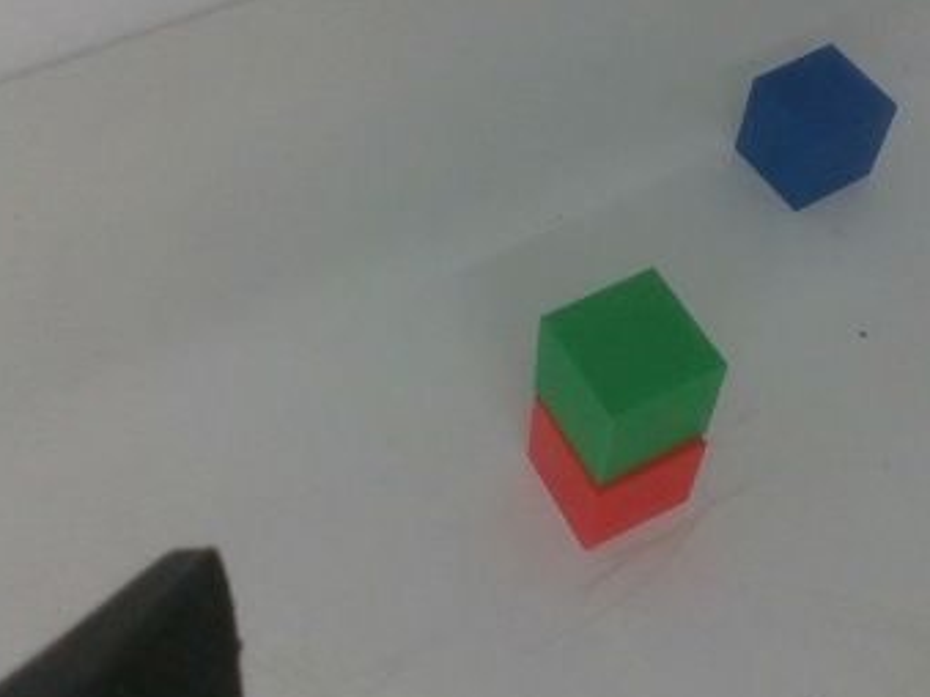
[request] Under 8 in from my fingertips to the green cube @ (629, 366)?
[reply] No
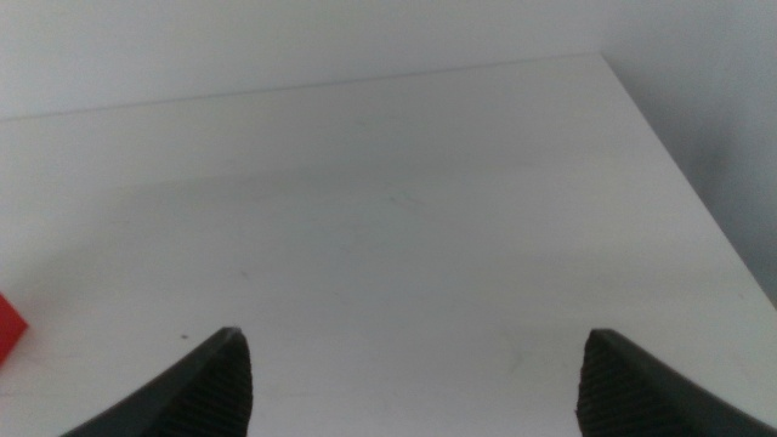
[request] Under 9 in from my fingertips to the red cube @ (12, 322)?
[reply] No
